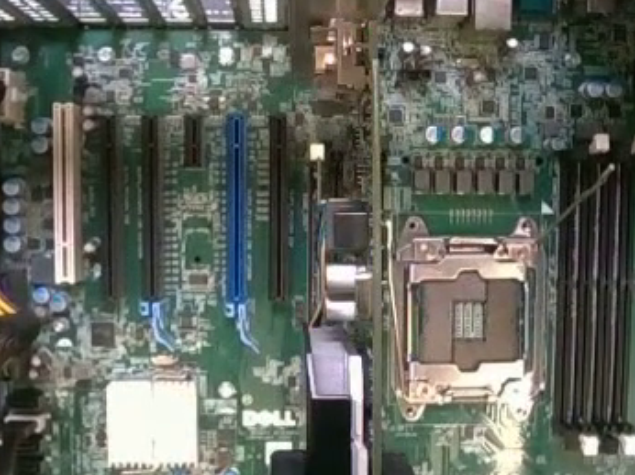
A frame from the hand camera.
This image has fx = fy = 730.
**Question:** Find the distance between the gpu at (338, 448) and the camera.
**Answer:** ~0.142 m

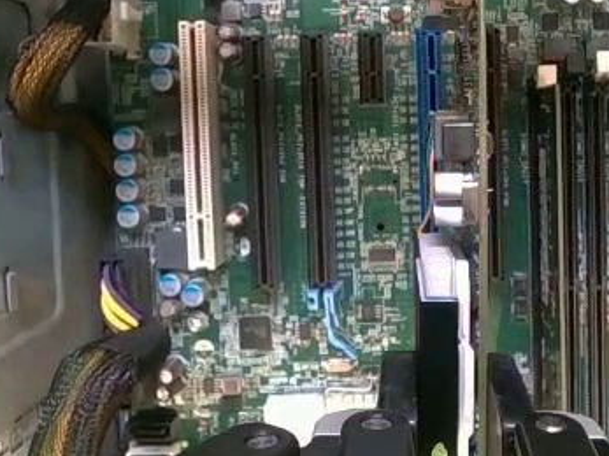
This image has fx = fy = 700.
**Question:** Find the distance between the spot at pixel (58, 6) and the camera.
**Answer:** ~0.235 m

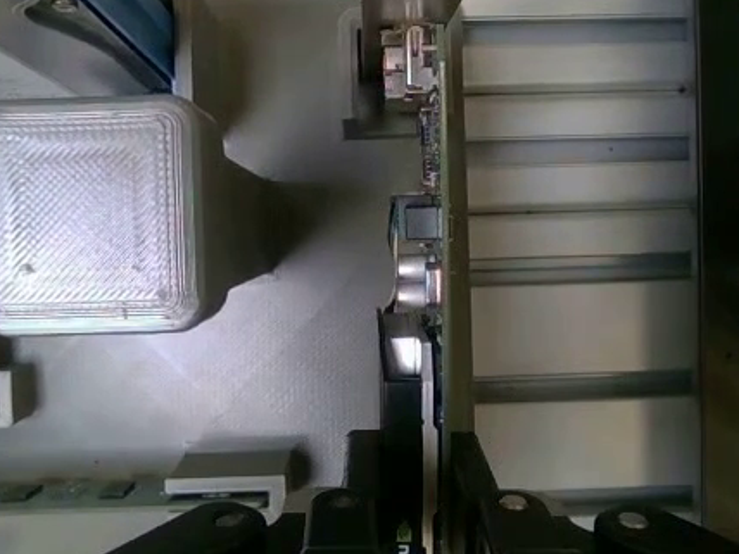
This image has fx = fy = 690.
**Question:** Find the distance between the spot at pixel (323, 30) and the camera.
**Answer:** ~0.214 m

